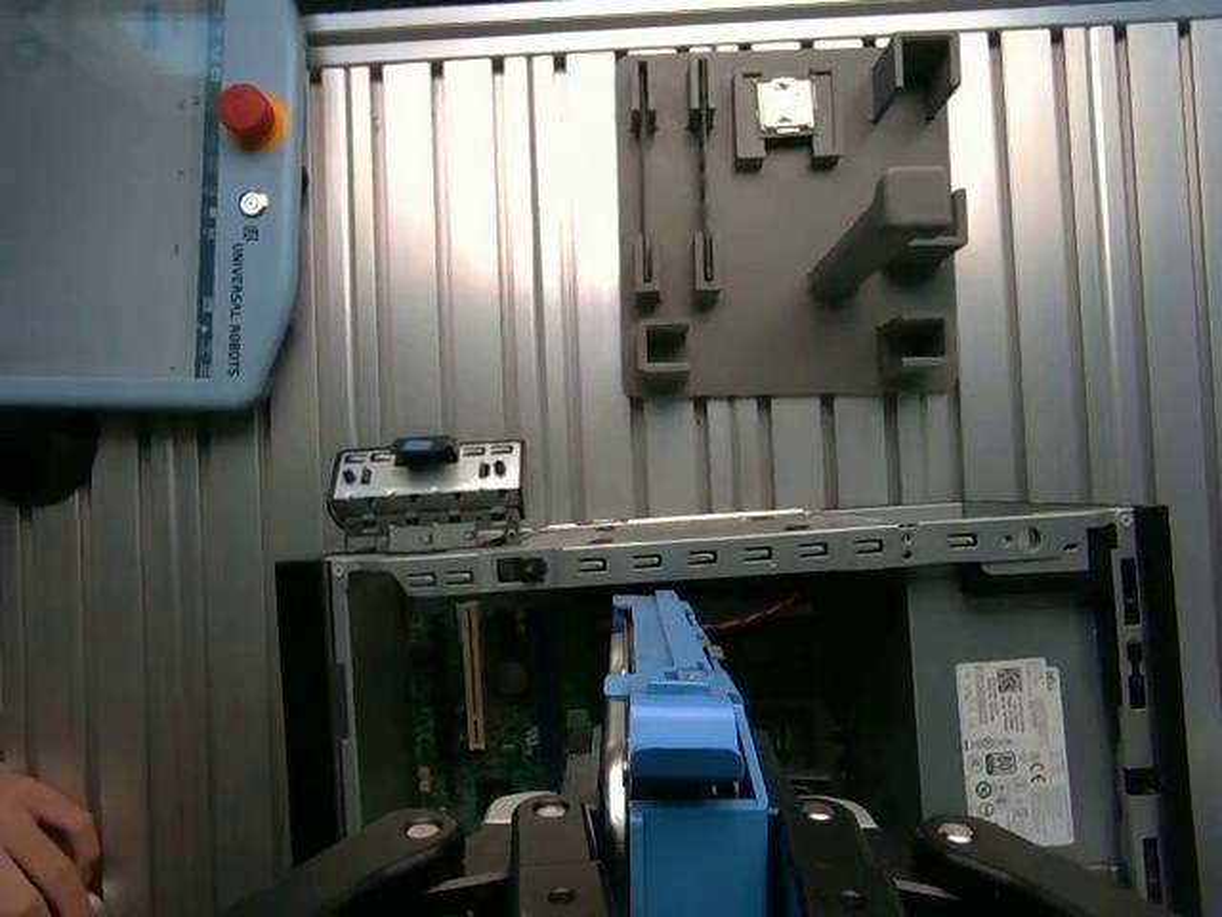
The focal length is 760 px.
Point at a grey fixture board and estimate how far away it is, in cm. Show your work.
Location: (787, 247)
Endpoints: (788, 51), (796, 393)
Span in the image = √((796 − 788)² + (393 − 51)²) = 342 px
Physical span ≈ 21.6 cm
Distance from the camera = focal length × physical span / span in the image = 760 × 21.6 / 342 = 48.0 cm
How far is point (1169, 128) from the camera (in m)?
0.476
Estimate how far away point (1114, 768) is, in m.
0.308
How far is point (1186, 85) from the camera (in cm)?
48.0
